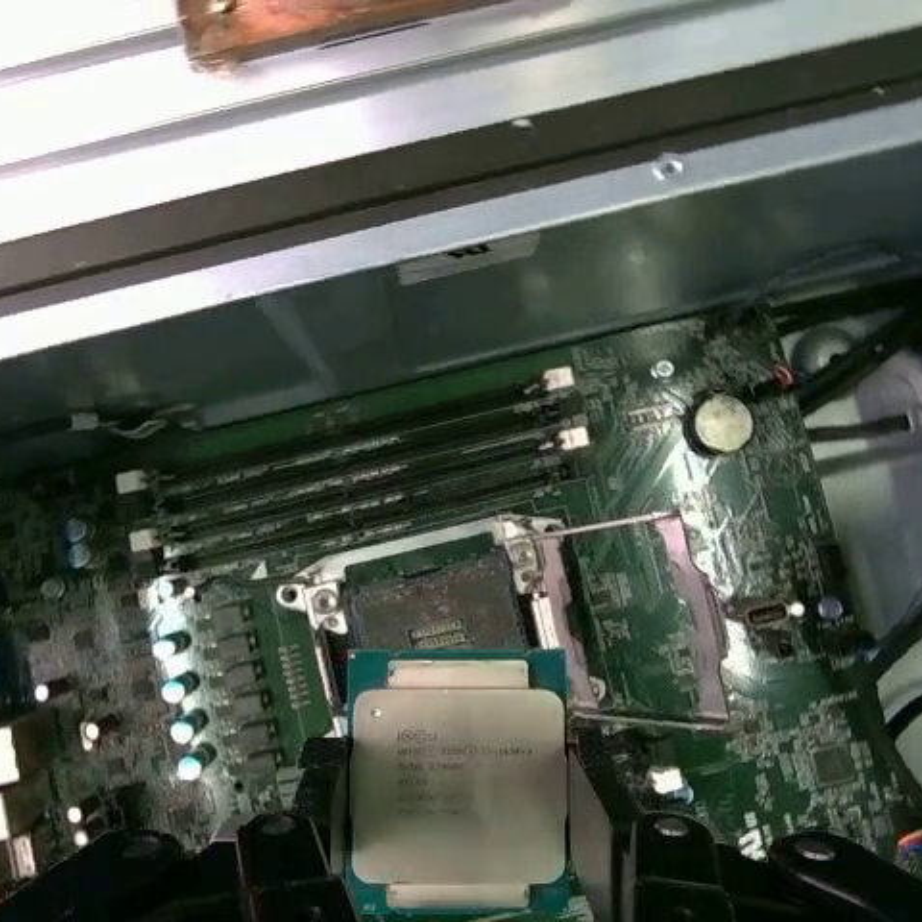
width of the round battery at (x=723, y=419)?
24 mm

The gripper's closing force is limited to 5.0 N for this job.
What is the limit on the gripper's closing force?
The closing force is limited to 5.0 N.

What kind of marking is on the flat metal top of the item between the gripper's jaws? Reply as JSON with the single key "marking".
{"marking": "printed or engraved text"}

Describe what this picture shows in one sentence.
A black gripper holds a processor close to the open socket of a green computer motherboard inside a metal case.

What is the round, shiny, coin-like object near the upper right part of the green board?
It is a coin-cell battery.

